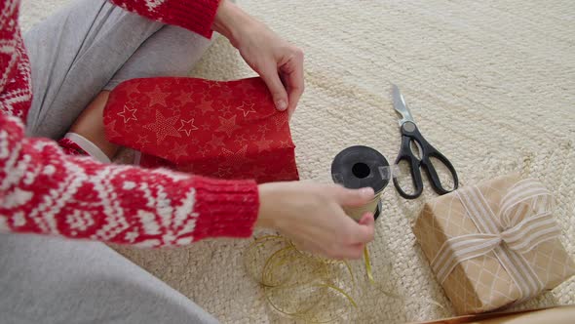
Depth reading at the spot at pixel (560,96)? Measure in centimetres. Tell me briefly.
Roughly 110.2 cm.
Of the black thread spool located at (362,176) and the scissors, which is a longer way from the camera? Tell me briefly.
The scissors is further away.
What's the camera's distance to the striped ribbon bow? Measure in centimetres. Tell me briefly.
Maybe 86.0 cm.
What's the as-the-crow-flies distance from the red wrapping paper located at (204,128) to the black thread spool located at (362,176)? Measure in centimetres. Tell me briefly.
About 22.3 cm, straight-line.
